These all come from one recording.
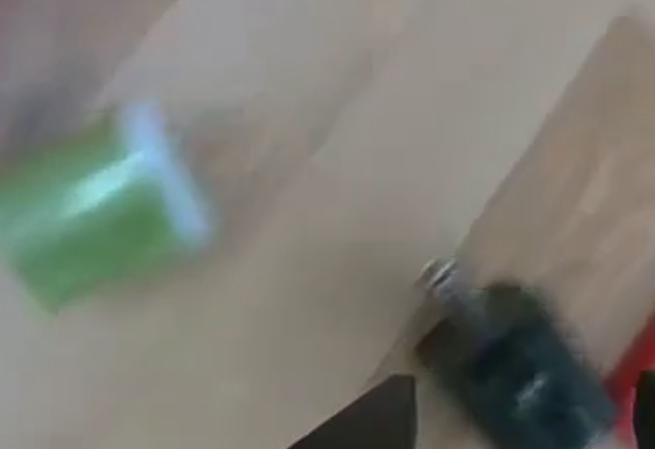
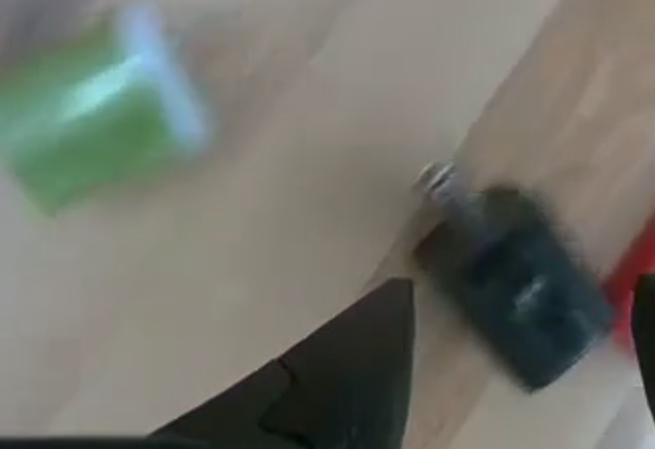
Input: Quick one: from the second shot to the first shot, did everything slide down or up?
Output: Down
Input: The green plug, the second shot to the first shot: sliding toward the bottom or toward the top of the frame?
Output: Toward the bottom
